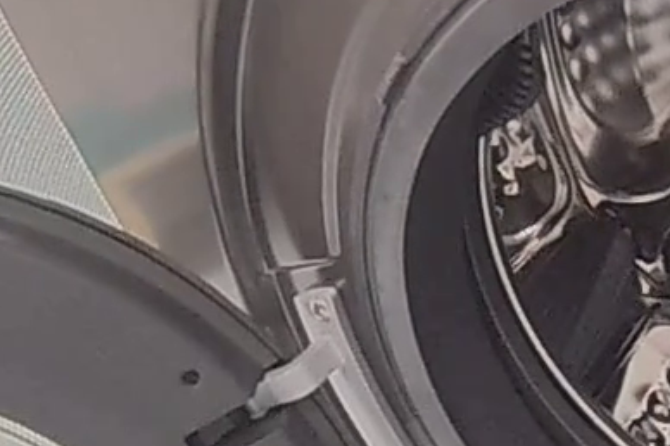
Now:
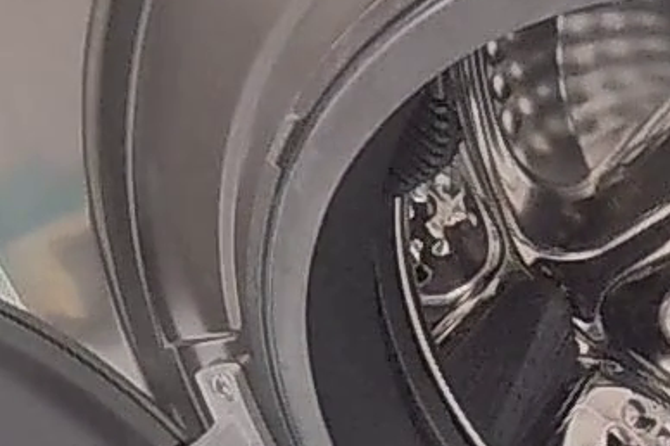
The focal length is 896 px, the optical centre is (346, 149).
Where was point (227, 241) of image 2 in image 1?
[330, 175]
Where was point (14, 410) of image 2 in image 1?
[130, 329]
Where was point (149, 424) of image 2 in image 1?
[251, 342]
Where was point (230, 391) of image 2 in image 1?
[327, 313]
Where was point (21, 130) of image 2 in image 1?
[134, 73]
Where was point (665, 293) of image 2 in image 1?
out of view
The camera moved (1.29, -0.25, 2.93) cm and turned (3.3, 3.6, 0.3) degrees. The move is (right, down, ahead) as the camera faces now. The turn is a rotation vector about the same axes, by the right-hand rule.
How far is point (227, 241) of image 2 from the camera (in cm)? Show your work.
In image 1: (330, 175)
Lens distortion: small
Without the rotation = (330, 175) rotated by (-3.3, -3.6, -0.3) degrees = (274, 227)
Parallax in x = 274 - 227 = 47 px
Pixels from centre = 274 - 346 = -72 px
Depth = (focal length × move right - pixels from centre × move ahead) / parallax = (896 × 1.29 - (-72) × 2.93) / 47 = (1155.84 - (-210.96)) / 47 = 1366.8 / 47 = 29.1 cm
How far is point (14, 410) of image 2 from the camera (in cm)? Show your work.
In image 1: (130, 329)
Lens distortion: too large to triangulate
Estimated depth ≈ 29.9 cm
